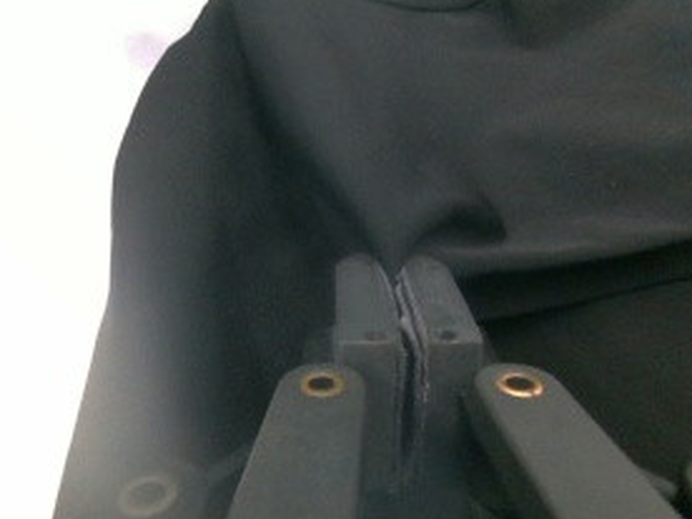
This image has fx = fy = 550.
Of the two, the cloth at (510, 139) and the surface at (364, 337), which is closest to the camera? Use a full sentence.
Of the two, the cloth at (510, 139) and the surface at (364, 337), the one nearest the camera is the surface at (364, 337).
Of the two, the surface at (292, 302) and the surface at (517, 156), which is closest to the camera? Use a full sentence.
Of the two, the surface at (292, 302) and the surface at (517, 156), the one nearest the camera is the surface at (292, 302).
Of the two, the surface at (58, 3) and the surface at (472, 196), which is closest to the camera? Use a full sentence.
Of the two, the surface at (58, 3) and the surface at (472, 196), the one nearest the camera is the surface at (472, 196).
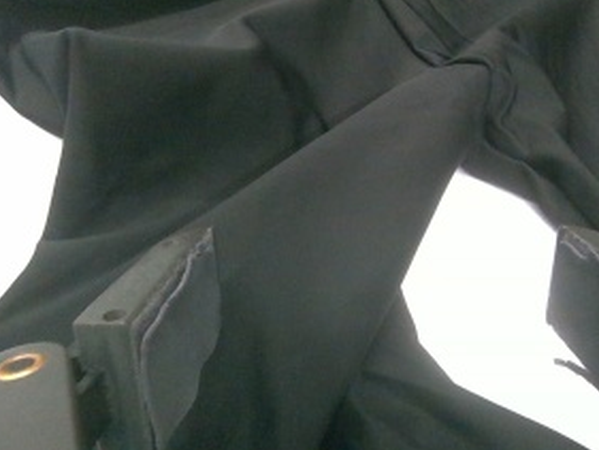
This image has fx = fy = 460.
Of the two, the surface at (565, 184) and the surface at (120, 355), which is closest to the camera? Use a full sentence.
Of the two, the surface at (565, 184) and the surface at (120, 355), the one nearest the camera is the surface at (120, 355).
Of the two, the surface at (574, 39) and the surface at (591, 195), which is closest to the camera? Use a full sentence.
Of the two, the surface at (574, 39) and the surface at (591, 195), the one nearest the camera is the surface at (591, 195).
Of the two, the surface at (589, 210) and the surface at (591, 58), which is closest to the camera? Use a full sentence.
Of the two, the surface at (589, 210) and the surface at (591, 58), the one nearest the camera is the surface at (589, 210).
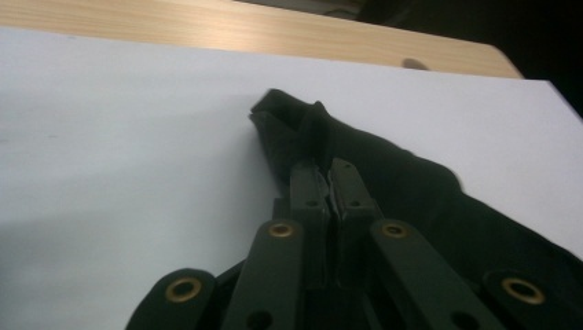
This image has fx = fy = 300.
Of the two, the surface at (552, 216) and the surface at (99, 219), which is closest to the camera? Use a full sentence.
Of the two, the surface at (552, 216) and the surface at (99, 219), the one nearest the camera is the surface at (99, 219).
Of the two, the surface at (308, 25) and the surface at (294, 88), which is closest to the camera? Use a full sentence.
Of the two, the surface at (308, 25) and the surface at (294, 88), the one nearest the camera is the surface at (294, 88).
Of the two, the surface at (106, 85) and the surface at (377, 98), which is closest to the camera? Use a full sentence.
Of the two, the surface at (106, 85) and the surface at (377, 98), the one nearest the camera is the surface at (106, 85).
